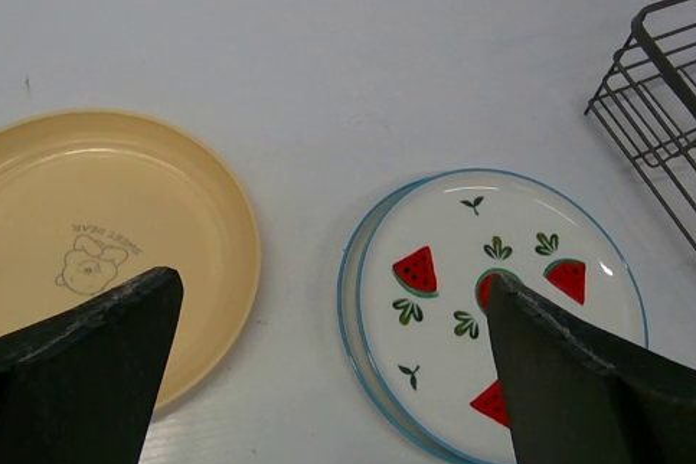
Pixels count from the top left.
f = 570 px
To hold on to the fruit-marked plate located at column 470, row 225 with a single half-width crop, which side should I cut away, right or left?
Left
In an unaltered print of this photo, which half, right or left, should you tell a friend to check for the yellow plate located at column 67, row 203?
Left
